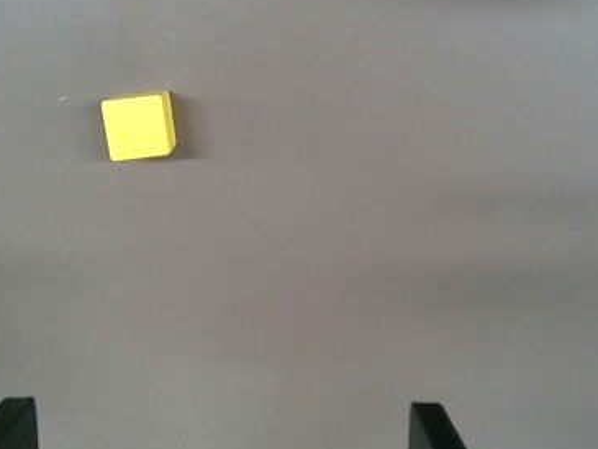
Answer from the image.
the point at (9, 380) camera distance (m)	0.620
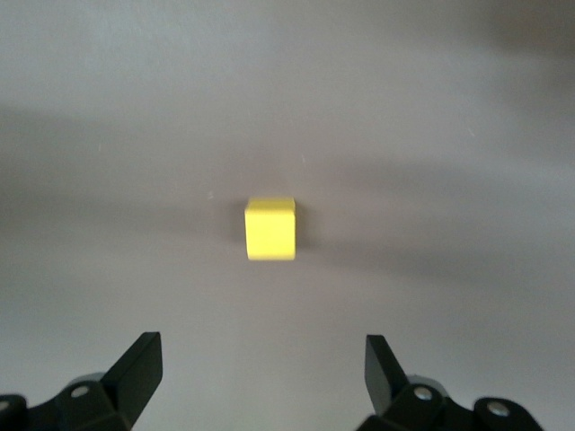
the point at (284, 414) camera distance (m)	0.493
